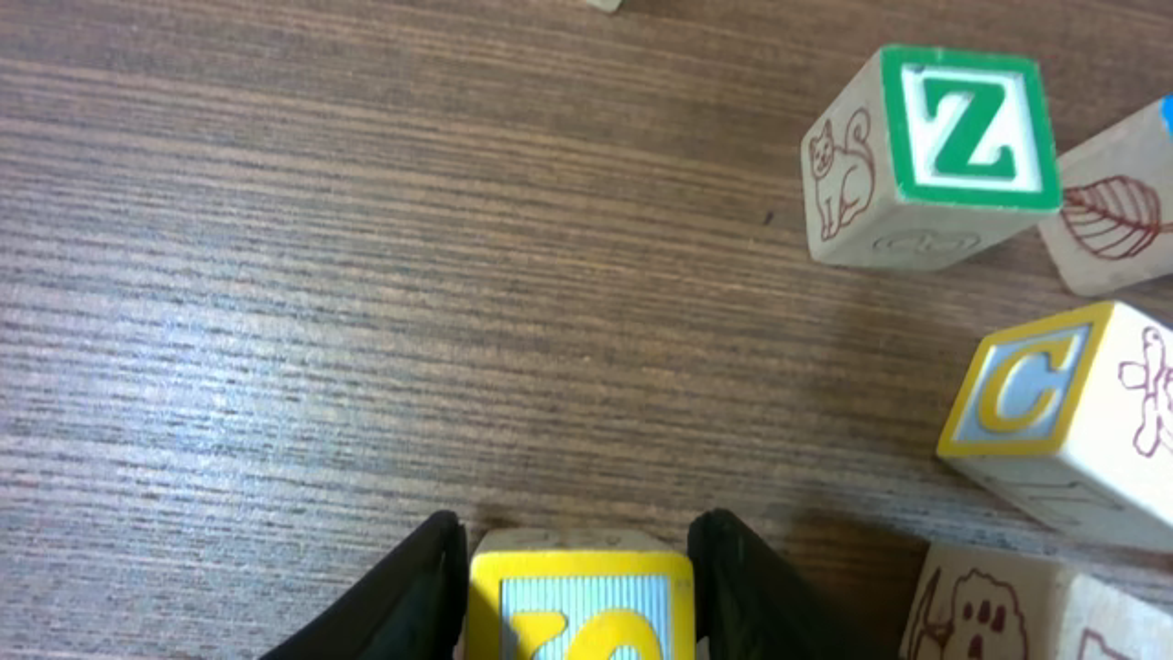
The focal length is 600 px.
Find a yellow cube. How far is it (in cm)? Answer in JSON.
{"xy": [580, 594], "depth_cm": 7.8}
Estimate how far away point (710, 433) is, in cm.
11.7
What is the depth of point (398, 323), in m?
0.116
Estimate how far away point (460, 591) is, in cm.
9.0
